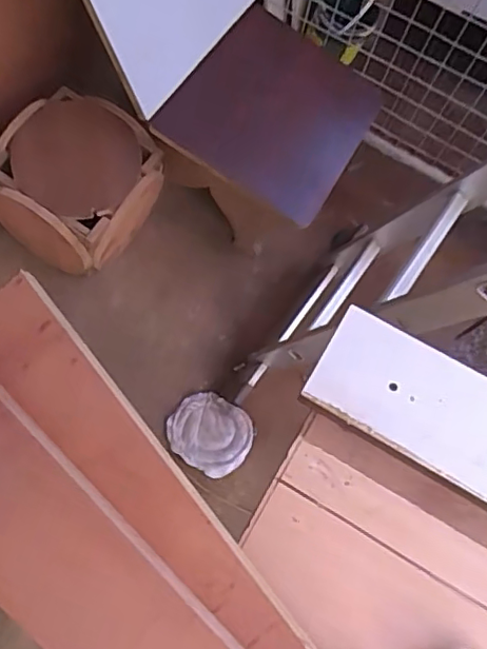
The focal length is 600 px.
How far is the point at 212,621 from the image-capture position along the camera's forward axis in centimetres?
43.9

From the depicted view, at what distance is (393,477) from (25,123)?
114.4 cm

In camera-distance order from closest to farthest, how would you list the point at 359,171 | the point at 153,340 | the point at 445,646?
the point at 445,646, the point at 153,340, the point at 359,171

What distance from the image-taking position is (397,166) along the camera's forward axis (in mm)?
1647

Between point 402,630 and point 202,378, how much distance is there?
1.01m

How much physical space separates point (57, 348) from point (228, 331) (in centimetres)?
107.1

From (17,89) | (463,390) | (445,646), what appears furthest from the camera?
(17,89)

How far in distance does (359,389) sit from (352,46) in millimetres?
1201

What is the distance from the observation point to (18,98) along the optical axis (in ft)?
4.46

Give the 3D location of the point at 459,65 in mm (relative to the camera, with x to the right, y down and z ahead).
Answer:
(445, -542, 1311)

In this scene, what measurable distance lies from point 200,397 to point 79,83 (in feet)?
2.60

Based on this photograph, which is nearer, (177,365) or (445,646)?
(445,646)

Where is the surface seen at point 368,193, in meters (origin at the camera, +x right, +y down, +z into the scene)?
(0.335, -0.359, 1.690)

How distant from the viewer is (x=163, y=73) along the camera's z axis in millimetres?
1388

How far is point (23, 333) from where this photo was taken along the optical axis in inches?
19.19

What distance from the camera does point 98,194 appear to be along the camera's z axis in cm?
128.7

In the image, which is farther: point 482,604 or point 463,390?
point 463,390

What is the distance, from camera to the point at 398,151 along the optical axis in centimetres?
161.1

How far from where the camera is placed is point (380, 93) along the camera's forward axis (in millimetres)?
1520

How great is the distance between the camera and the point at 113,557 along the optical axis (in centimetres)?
45.3

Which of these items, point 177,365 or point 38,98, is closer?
point 38,98

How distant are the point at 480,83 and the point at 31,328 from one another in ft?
3.83

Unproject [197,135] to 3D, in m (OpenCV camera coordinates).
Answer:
(-0.106, -0.427, 1.353)
